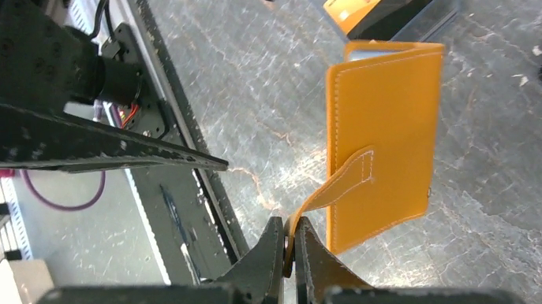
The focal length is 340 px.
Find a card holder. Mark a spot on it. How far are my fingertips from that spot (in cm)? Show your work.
Where the fingertips would meet: pixel (291, 223), depth ≈ 14.9 cm
Card holder: pixel (383, 84), depth ≈ 15.8 cm
Forward = object depth − fingertip depth = 15.8 − 14.9 = 0.9 cm
Right of the fingertips ≈ 4.3 cm
Down from the fingertips ≈ -6.3 cm
Distance = √(forward² + right² + down²) = √(0.9² + 4.3² + (-6.3)²) = 7.7 cm
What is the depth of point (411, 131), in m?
0.170
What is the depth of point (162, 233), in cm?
49.1
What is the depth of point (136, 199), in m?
0.518
